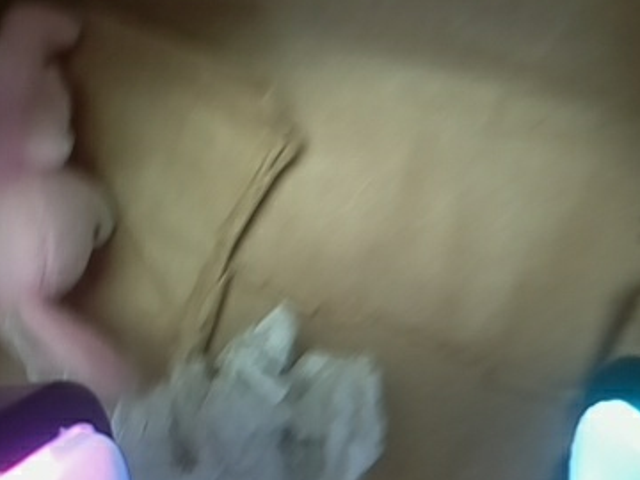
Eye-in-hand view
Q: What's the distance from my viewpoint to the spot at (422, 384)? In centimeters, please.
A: The spot at (422, 384) sits about 16.0 cm away.
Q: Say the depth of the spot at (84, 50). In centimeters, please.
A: The depth is 15.4 cm.
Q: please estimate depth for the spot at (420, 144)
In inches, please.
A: Approximately 6.1 in.
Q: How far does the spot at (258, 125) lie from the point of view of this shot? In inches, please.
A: Maybe 6.1 in.
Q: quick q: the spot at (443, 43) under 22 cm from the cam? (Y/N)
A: Y
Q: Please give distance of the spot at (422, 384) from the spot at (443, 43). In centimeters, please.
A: They're about 9.1 cm apart.
